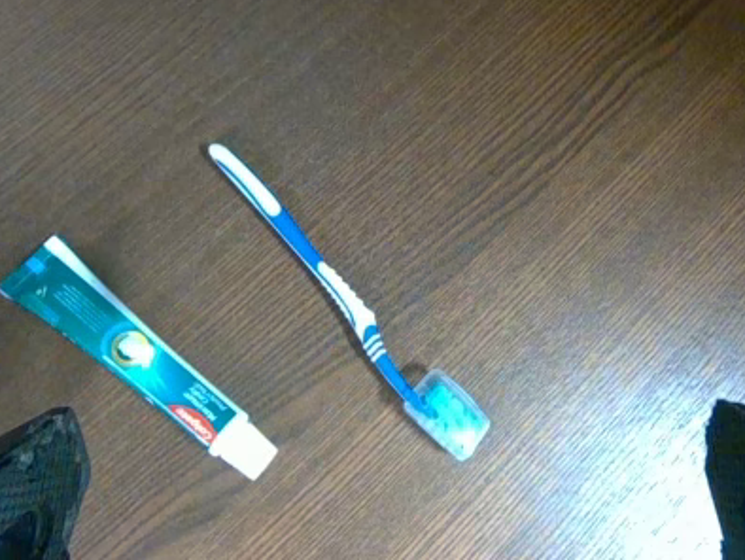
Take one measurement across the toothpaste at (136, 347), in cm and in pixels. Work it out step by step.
Actual size ≈ 14.5 cm
Edges: (25, 263), (275, 453)
Size in pixels = √((275 - 25)² + (453 - 263)²) = 314 px
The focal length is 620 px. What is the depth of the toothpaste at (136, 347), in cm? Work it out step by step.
Depth = focal length × actual size / size in pixels = 620 × 14.5 / 314 = 28.6 cm
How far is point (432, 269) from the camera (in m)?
0.30
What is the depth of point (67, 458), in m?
0.09
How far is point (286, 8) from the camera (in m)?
0.33
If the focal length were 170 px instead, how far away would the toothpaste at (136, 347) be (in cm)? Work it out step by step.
Depth = focal length × actual size / size in pixels = 170 × 14.5 / 314 = 7.9 cm
